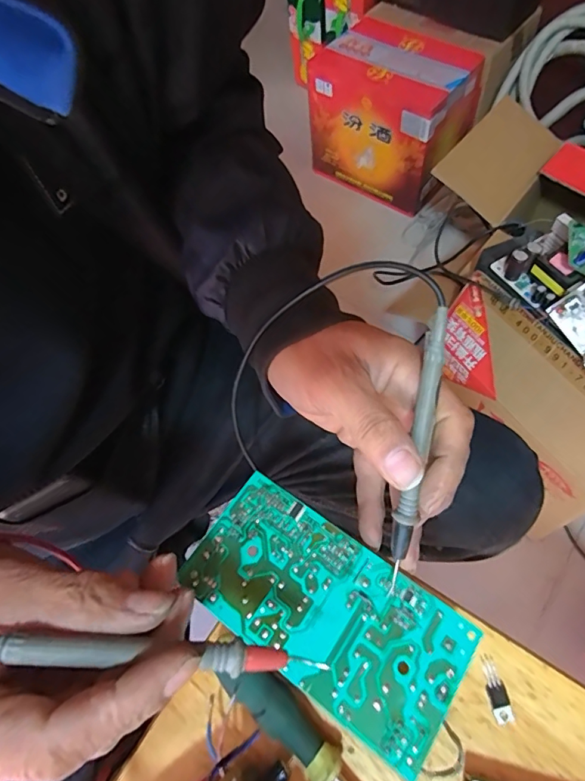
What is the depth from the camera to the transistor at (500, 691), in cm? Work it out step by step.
Edge pixels: (484, 657), (507, 724)
Physical size across the line of sight ≈ 3.9 cm
Size in the image = sqrt((507 - 484)^2 + (724 - 657)^2) = 71 px
Focal length ≈ 470 px
Depth = focal length * physical size / size in the image = 470 * 3.9 / 71 = 25.8 cm
